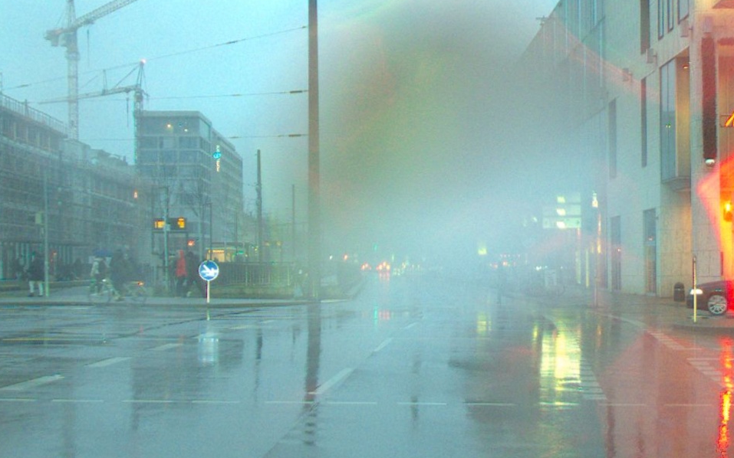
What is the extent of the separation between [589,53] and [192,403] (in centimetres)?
2603

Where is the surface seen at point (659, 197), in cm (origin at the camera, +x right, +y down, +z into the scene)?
(1213, -123, 5073)

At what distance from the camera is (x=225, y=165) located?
39.8 meters

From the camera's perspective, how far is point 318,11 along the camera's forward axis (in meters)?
46.0

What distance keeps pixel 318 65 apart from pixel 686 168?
48.3 feet

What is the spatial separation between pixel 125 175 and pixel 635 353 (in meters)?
26.5

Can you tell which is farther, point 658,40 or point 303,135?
point 658,40

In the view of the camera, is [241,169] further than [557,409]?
No

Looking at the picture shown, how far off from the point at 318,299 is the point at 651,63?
57.0 feet

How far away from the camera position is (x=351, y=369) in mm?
16203

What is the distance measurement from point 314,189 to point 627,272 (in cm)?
1855

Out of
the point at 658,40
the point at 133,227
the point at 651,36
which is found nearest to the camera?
the point at 133,227

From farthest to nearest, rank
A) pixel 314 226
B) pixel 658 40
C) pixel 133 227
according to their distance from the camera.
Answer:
pixel 658 40 > pixel 314 226 > pixel 133 227

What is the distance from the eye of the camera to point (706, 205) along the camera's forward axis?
4447 centimetres

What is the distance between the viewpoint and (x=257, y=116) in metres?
39.8

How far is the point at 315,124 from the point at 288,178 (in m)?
6.40

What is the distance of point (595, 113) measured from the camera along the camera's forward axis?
184 ft

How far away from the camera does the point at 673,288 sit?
5016 cm

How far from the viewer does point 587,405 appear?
2193 inches

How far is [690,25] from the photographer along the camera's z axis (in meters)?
45.3

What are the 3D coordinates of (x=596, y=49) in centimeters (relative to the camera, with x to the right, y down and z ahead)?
(1038, -778, 5570)

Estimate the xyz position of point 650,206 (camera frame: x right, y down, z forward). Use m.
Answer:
(12.15, -0.93, 52.42)

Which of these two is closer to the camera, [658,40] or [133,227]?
[133,227]
